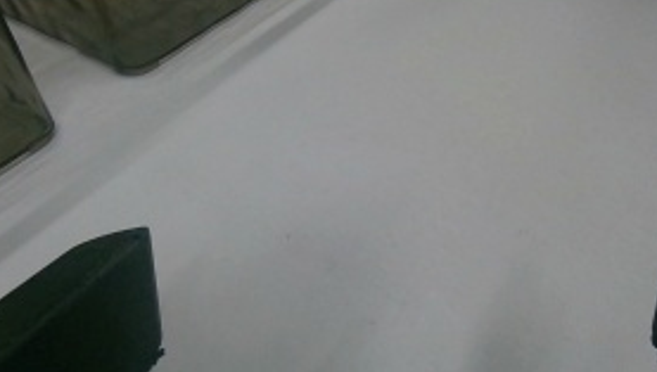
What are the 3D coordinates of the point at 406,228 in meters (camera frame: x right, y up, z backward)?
(0.026, -0.014, -0.171)

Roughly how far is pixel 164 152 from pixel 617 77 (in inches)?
7.93

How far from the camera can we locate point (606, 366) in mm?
139

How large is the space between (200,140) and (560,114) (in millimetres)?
147

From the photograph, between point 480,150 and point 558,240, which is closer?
point 558,240

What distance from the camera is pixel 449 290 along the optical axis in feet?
0.508

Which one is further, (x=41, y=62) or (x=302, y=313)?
(x=41, y=62)

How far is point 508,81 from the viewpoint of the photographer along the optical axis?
0.227 meters

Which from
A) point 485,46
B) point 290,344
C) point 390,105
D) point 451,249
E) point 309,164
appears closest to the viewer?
point 290,344

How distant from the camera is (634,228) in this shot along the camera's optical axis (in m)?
0.173

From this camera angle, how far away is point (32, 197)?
17.7 cm

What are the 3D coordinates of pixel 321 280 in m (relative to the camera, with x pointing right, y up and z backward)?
(-0.002, -0.029, -0.157)

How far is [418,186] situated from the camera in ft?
0.603

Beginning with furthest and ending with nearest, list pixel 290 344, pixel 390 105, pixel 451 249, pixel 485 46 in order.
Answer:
pixel 485 46 → pixel 390 105 → pixel 451 249 → pixel 290 344

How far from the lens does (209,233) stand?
0.551 feet

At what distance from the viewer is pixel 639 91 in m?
0.226

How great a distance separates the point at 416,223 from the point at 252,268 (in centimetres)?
5.6

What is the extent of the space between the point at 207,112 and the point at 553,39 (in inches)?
6.74

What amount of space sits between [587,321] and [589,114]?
10.2cm

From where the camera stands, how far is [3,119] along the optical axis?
0.576ft

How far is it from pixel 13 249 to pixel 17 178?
0.031m

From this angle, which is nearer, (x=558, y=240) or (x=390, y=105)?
(x=558, y=240)

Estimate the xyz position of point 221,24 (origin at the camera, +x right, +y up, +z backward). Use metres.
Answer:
(-0.050, 0.076, -0.249)
